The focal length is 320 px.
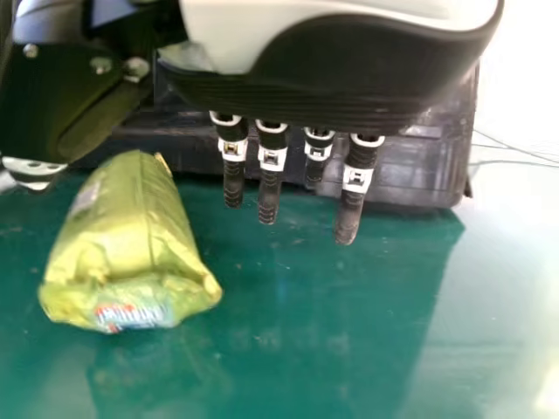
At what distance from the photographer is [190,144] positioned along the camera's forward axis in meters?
0.245

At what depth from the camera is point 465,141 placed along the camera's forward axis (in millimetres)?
183

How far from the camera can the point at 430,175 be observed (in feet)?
0.639

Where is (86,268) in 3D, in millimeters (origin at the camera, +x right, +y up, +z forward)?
(-63, -25, 84)

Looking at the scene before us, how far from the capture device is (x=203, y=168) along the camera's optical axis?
25.0 cm

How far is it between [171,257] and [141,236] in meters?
0.012

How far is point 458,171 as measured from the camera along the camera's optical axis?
19.0 cm

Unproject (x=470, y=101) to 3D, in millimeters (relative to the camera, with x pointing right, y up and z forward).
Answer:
(111, 54, 175)

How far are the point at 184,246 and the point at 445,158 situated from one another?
16.5 cm

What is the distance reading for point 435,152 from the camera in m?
0.190

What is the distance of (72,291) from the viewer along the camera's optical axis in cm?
7.9

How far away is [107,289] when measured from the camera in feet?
0.282

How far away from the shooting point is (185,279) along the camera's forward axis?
0.312 ft

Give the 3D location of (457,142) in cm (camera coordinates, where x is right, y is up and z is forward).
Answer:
(10.5, 2.9, 18.4)
